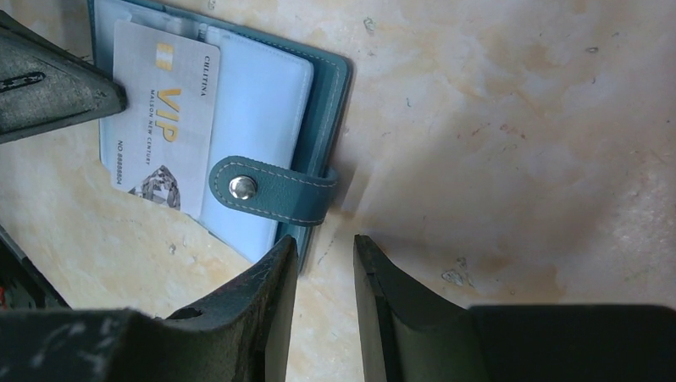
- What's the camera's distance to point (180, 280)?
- approx. 9.1 in
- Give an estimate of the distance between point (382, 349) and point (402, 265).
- approx. 2.8 in
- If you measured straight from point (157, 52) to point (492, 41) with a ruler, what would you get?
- approx. 5.6 in
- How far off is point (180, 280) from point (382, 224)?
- approx. 6.0 in
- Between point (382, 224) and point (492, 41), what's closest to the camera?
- point (492, 41)
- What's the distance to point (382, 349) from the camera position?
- approx. 3.0 in
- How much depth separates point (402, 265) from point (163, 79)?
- approx. 0.9 in
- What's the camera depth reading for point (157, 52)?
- approx. 6.6 in
